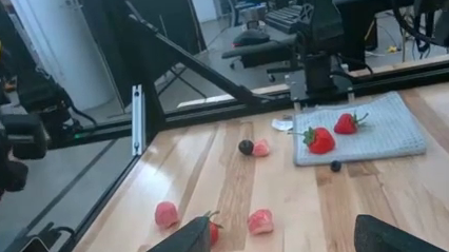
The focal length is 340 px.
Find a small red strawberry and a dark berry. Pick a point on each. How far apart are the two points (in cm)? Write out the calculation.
Small red strawberry: at (318, 139), depth: about 49.1 cm
Dark berry: at (246, 146), depth: about 55.7 cm
Difference across the image: about 10.5 cm
Depth difference = 55.7 - 49.1 = 6.6 cm
Total distance = sqrt(difference across the image^2 + depth difference^2) = sqrt(10.5^2 + 6.6^2) = 12.4 cm
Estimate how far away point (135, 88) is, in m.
0.706
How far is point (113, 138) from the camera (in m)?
0.774
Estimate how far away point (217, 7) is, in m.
4.447
